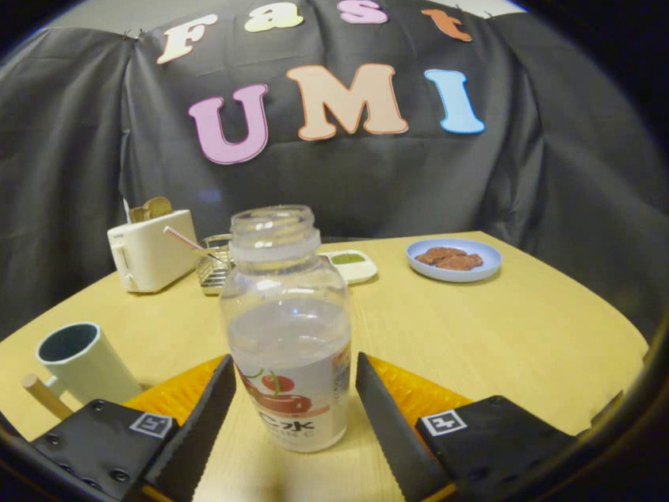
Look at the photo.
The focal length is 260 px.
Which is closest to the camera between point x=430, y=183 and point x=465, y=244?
point x=465, y=244

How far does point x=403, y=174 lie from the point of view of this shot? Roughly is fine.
76 cm

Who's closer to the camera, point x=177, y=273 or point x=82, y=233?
point x=177, y=273

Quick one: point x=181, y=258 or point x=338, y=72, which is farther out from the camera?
point x=338, y=72

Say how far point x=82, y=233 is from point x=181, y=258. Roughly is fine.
58 cm

